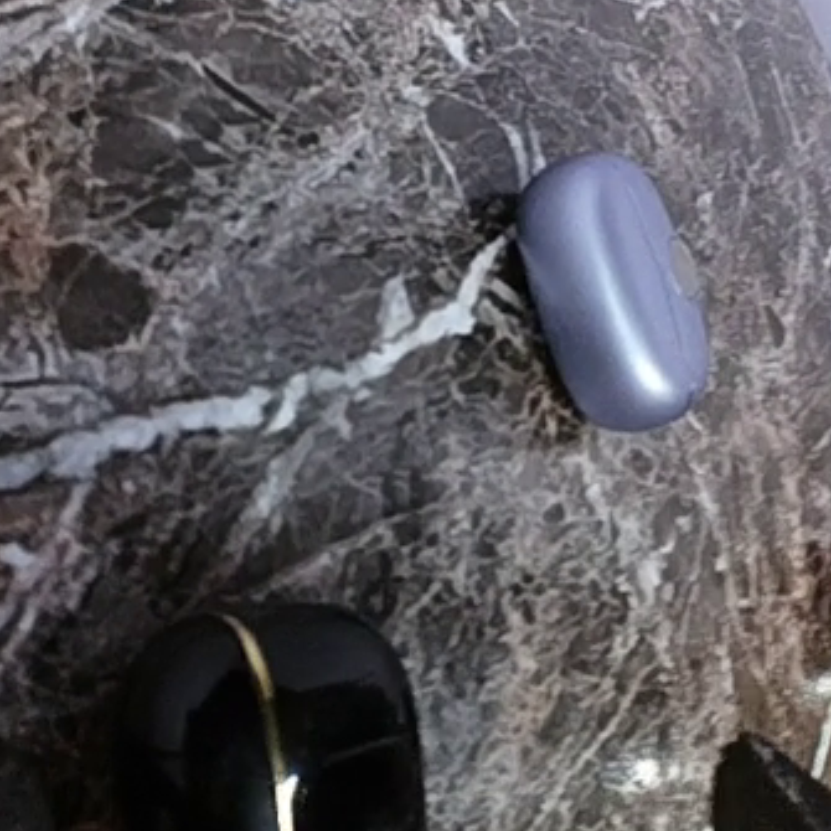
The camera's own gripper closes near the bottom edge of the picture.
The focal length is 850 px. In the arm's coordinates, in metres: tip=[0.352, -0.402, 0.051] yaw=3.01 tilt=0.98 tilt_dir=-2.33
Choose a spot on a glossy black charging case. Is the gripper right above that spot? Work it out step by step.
Glossy black charging case: pixel (269, 740)
Spot straight below the gripper: (345, 789)
Gap right in the image: about -0.011 m
Gap up in the image: about 0.007 m
Image right, in the arm's axes = (cos(yaw), sin(yaw)) = (cos(3.01), sin(3.01)) = (-0.991, 0.131)
Image up, in the arm's axes = (-sin(yaw), cos(yaw)) = (-0.131, -0.991)
Move = gap right * image right + gap up * image up = -0.011 * (-0.991, 0.131) + 0.007 * (-0.131, -0.991) = (0.010, -0.008) m
Goal = tip + move = (0.352, -0.402) + (0.010, -0.008) = (0.362, -0.410) m
Length of the move = sqrt(0.010^2 + (-0.008)^2) = 0.013 m
Lined up (within 0.02 m)? 0.013 < 0.02, so yes
